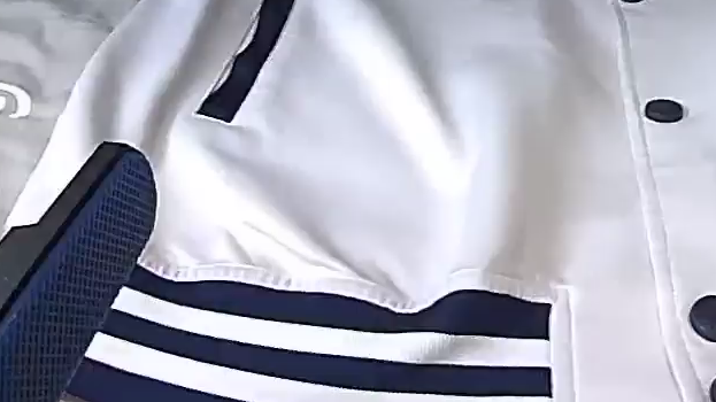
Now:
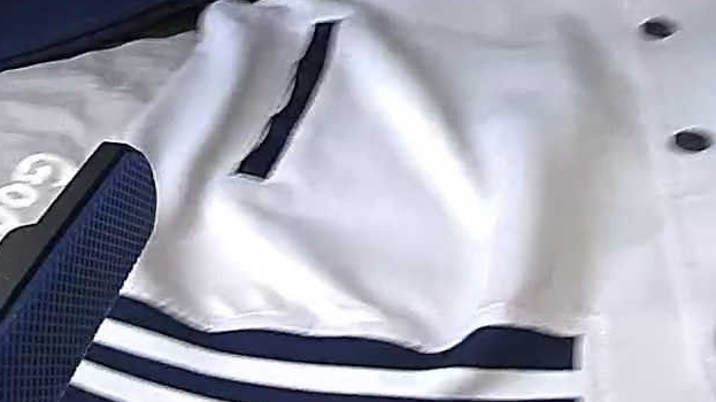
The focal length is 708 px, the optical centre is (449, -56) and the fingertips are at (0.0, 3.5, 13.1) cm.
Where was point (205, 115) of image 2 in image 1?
[168, 51]
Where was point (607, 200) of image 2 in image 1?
[580, 165]
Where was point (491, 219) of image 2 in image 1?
[464, 179]
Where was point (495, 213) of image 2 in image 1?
[469, 172]
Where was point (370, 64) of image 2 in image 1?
[339, 6]
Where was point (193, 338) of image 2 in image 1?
[157, 289]
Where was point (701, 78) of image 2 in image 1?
[678, 49]
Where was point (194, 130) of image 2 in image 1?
[157, 66]
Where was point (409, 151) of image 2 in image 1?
[379, 99]
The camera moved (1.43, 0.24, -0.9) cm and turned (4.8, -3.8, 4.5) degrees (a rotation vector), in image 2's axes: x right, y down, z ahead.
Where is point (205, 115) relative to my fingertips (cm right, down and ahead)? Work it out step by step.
In image 1: (168, 51)
Lens distortion: significant, but it mostly cancels in the depth
With the camera's turn undone = (168, 51) rotated by (-4.8, 3.8, -4.5) degrees = (228, 129)
Disparity in x = 228 − 205 = 23 px
Pixels from centre = 228 − 449 = -221 px
Depth = (focal length × move right − pixels from centre × move ahead) ÷ disparity = (708 × 1.43 − (-221) × (-0.9)) ÷ 23 = (1012.44 − 198.9) ÷ 23 = 813.54 ÷ 23 = 35.4 cm
Right of the camera ≈ -13.0 cm
Down from the camera ≈ 9.1 cm
From the fingertips = (right, down, depth) − fingertips = (-13.0, 9.1, 35.4) − (0.0, 3.5, 13.1) = (-13.0, 5.6, 22.3) cm
Between the fingers? no
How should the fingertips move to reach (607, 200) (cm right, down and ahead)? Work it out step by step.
In image 1: (580, 165)
Lens distortion: significant, but it mostly cancels in the depth
With the camera's turn undone = (580, 165) rotated by (-4.8, 3.8, -4.5) degrees = (654, 223)
Disparity in x = 654 − 607 = 47 px
Pixels from centre = 654 − 449 = 205 px
Depth = (focal length × move right − pixels from centre × move ahead) ÷ disparity = (708 × 1.43 − 205 × (-0.9)) ÷ 47 = (1012.44 − (-184.5)) ÷ 47 = 1196.94 ÷ 47 = 25.5 cm
Right of the camera ≈ 6.0 cm
Down from the camera ≈ 9.9 cm
From the fingertips = (right, down, depth) − fingertips = (6.0, 9.9, 25.5) − (0.0, 3.5, 13.1) = (6.0, 6.4, 12.4) cm
Between the fingers? no
